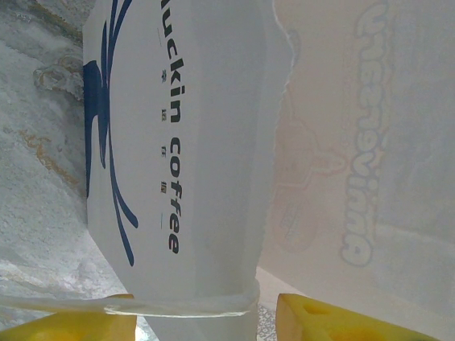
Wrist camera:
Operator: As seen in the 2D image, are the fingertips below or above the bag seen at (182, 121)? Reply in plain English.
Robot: In the 2D image, the fingertips are below the bag seen at (182, 121).
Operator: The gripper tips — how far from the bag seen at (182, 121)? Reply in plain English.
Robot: Straight-line range from the fingertips to the bag seen at (182, 121): 7.4 centimeters.
